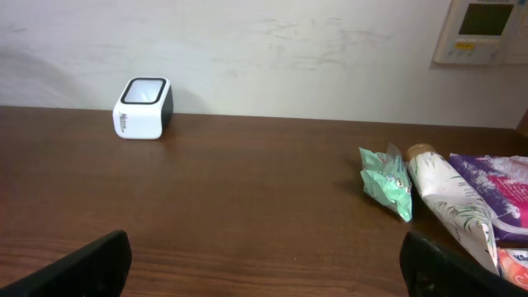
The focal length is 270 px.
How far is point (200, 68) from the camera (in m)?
0.583
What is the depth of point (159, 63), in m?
0.582
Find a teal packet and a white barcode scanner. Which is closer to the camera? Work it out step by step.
Teal packet: pixel (384, 172), depth ≈ 36.2 cm
White barcode scanner: pixel (143, 106), depth ≈ 49.7 cm
Depths: 36.2 < 49.7
Closer: teal packet
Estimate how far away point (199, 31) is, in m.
0.549
